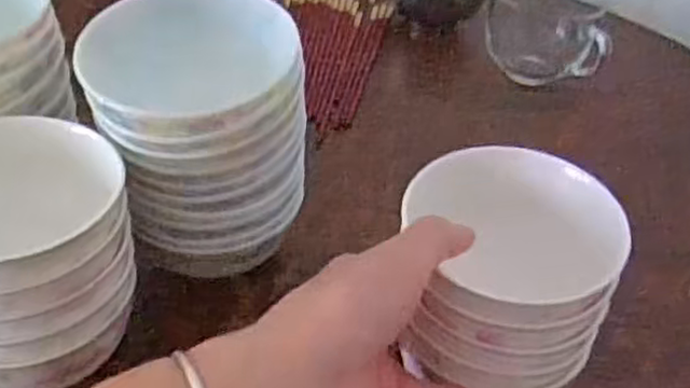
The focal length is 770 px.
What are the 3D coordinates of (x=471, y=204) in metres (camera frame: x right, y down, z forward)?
(0.062, 0.005, 0.376)

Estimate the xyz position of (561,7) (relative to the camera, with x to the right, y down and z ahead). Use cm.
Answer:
(20.6, -17.9, 72.8)

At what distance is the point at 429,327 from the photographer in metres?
0.372

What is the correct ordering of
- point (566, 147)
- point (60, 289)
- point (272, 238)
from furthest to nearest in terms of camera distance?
point (566, 147) > point (272, 238) > point (60, 289)

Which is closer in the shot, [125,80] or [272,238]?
[125,80]

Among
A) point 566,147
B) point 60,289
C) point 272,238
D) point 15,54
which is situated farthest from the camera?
point 566,147

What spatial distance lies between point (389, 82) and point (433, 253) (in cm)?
49.7

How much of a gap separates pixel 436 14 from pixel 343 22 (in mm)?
95

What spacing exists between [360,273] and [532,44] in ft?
1.641

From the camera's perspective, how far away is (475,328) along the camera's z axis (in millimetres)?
361

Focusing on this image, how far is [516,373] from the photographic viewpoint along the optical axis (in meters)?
0.369

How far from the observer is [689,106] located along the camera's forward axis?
748mm

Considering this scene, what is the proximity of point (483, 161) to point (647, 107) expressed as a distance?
0.429 meters

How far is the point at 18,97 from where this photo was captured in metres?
0.406

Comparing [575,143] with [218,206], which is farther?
[575,143]

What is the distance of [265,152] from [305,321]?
0.139 m

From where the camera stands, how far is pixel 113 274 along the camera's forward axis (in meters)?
0.386

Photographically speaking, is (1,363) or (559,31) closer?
(1,363)

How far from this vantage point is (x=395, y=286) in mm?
316

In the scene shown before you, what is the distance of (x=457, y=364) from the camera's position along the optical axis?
376mm

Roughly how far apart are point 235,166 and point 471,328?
0.145 meters

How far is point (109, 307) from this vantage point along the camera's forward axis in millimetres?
392

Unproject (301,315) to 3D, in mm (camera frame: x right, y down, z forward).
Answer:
(-17, 46, 296)
